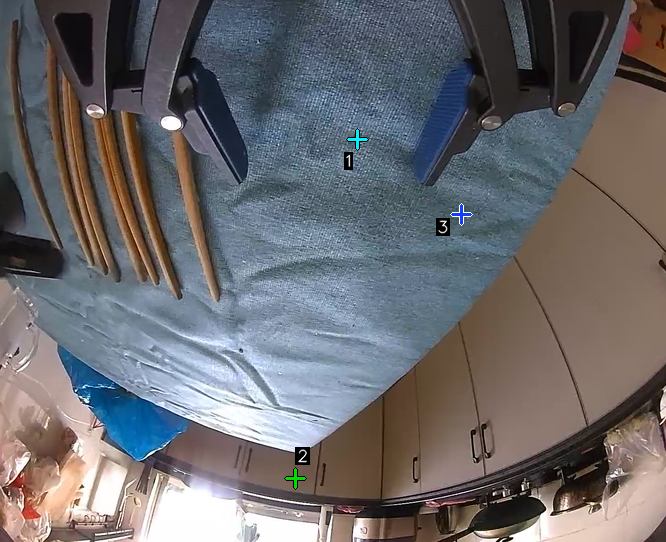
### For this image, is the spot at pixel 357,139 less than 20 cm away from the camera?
Yes.

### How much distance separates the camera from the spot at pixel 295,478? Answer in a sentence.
From where the picture was taken, the spot at pixel 295,478 is about 111.1 cm away.

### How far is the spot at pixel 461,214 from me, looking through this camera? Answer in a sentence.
The depth of the spot at pixel 461,214 is 12.8 cm.

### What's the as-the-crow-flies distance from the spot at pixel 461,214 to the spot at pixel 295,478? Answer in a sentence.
The spot at pixel 461,214 and the spot at pixel 295,478 sit about 146.0 cm from each other.

